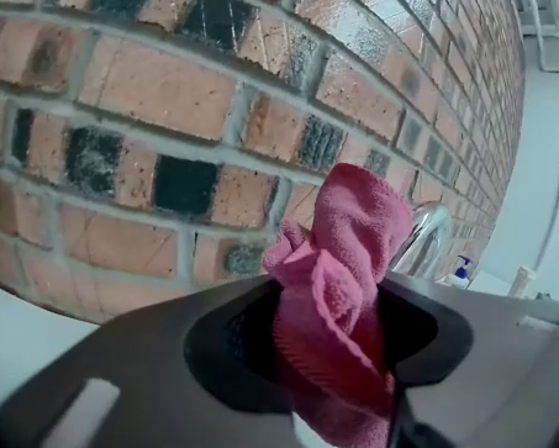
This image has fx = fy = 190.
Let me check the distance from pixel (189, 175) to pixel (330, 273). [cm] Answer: approximately 11.8 centimetres
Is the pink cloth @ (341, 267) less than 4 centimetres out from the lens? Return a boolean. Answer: false
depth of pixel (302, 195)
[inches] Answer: approximately 6.7 inches
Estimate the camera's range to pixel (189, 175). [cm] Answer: approximately 13.3 centimetres
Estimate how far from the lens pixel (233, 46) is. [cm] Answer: approximately 9.6 centimetres
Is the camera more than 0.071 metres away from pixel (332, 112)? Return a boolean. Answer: true
